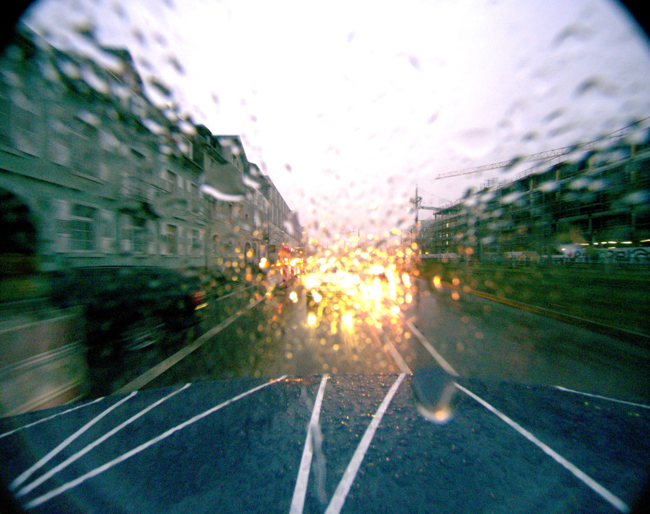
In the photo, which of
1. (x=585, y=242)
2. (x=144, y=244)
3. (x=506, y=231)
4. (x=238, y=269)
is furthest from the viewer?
(x=506, y=231)

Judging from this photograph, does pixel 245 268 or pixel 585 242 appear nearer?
pixel 245 268

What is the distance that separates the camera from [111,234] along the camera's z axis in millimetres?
10692

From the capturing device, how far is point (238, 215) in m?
26.8

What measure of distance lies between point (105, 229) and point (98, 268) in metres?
1.82

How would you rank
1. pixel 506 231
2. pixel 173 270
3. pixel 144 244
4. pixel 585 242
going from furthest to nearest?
pixel 506 231 > pixel 585 242 > pixel 173 270 > pixel 144 244

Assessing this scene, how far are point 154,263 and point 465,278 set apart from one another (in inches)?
893

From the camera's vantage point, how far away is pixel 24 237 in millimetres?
7745

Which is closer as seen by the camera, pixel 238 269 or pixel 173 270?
pixel 173 270

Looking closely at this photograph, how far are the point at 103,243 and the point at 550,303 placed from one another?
17971mm

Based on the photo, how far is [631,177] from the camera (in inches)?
1341

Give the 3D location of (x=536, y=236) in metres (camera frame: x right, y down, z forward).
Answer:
(46.06, -5.08, 50.04)

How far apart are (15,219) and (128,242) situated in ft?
13.5

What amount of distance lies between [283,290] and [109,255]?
8179 millimetres

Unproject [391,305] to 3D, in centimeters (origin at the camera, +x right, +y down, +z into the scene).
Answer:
(234, 165, 825)

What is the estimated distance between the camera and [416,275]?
20.2 m

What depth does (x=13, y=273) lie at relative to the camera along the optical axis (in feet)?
24.3

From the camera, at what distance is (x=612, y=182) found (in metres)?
41.6

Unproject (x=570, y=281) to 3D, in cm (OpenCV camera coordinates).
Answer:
(1885, 169, 1761)

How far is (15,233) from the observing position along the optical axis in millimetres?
7463

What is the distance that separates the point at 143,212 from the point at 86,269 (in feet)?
14.0

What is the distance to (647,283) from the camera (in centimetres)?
1662

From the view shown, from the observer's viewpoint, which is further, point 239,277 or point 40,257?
point 239,277
